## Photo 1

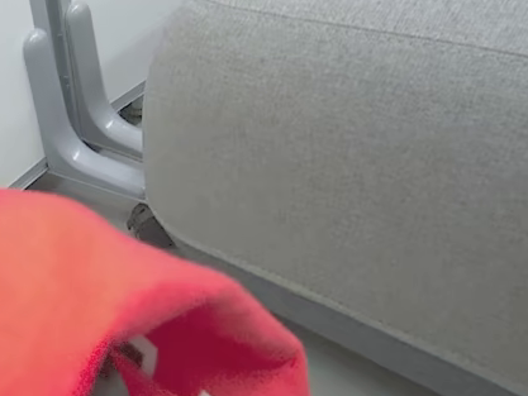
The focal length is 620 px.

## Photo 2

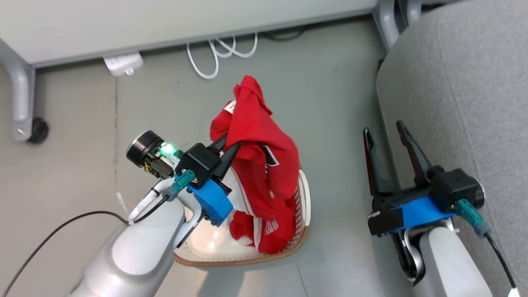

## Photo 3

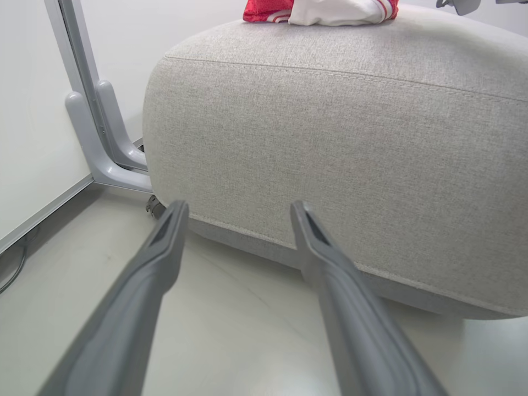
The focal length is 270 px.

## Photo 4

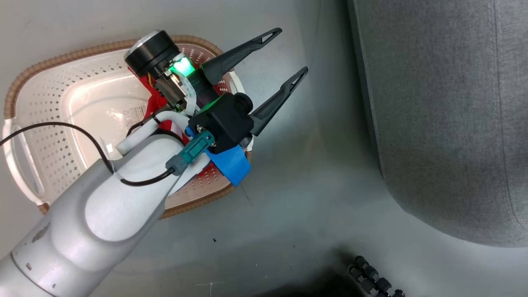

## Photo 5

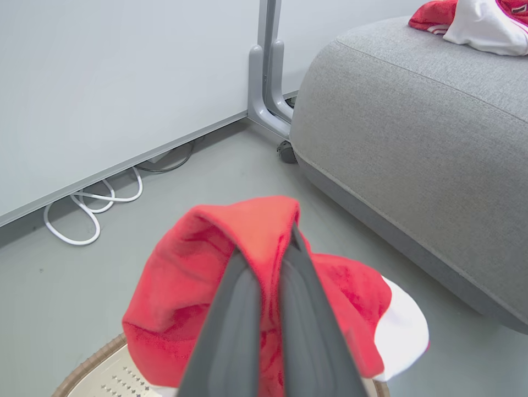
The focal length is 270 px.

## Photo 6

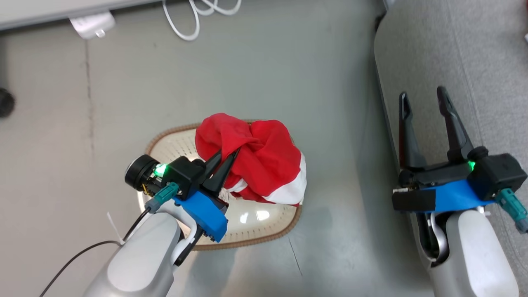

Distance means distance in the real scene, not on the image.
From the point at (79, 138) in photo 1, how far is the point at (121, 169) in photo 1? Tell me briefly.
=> I'd say 73 mm.
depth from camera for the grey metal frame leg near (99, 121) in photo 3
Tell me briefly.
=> 522 mm.
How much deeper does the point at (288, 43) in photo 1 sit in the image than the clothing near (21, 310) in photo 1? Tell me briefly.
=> 377 mm more distance.
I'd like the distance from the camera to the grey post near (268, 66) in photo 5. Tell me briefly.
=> It's about 683 mm away.
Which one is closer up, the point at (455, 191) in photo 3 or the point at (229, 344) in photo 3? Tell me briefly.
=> That would be the point at (455, 191) in photo 3.
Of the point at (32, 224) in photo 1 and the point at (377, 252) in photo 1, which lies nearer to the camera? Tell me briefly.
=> The point at (32, 224) in photo 1 is nearer.
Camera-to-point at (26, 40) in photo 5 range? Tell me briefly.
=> I'd estimate 344 mm.
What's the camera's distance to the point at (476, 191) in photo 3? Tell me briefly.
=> Close to 239 mm.
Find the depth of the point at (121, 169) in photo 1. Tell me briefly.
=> 740 mm, roughly.
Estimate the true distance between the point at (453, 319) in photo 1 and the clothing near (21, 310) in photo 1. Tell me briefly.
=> I'd say 431 mm.
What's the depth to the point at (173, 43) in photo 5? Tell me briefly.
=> Around 482 mm.
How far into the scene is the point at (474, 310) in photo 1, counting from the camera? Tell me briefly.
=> It's 458 mm away.
